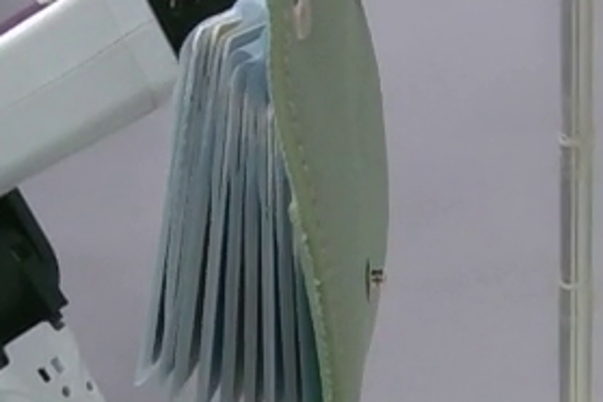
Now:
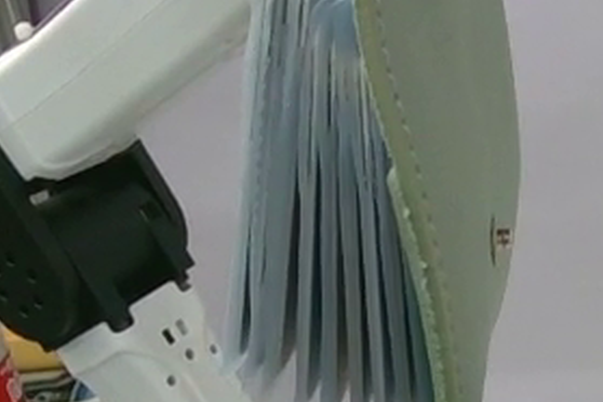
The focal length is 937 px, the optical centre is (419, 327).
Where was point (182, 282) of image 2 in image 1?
[56, 320]
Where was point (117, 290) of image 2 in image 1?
out of view
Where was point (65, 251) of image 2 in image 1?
out of view
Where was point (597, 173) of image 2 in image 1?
[458, 210]
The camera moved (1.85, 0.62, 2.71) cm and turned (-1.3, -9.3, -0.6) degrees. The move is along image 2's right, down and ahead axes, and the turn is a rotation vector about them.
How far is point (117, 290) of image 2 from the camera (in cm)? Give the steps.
Match in image 1: out of view, so can't triangulate
Depth ≈ 44.6 cm
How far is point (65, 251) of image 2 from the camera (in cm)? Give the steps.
Match in image 1: out of view, so can't triangulate
Depth ≈ 43.0 cm
